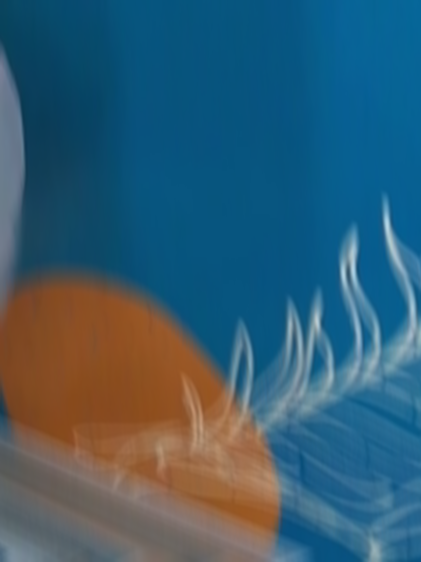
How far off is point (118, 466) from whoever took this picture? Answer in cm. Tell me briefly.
Point (118, 466) is at a depth of 33.6 cm.
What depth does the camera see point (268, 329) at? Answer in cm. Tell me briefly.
Measured from the camera, point (268, 329) is 25.7 cm away.
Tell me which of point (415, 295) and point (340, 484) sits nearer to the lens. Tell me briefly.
Weighing point (415, 295) against point (340, 484) for camera distance, the nearer is point (415, 295).
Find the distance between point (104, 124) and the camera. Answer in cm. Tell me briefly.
The camera sees point (104, 124) at a depth of 25.7 cm.
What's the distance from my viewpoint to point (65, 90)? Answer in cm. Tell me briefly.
Looking through the camera, point (65, 90) is about 25.9 cm away.
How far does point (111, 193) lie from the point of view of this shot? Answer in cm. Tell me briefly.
The range from the camera to point (111, 193) is 26.8 cm.
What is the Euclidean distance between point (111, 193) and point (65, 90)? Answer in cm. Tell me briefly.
The distance from point (111, 193) to point (65, 90) is 4.4 cm.
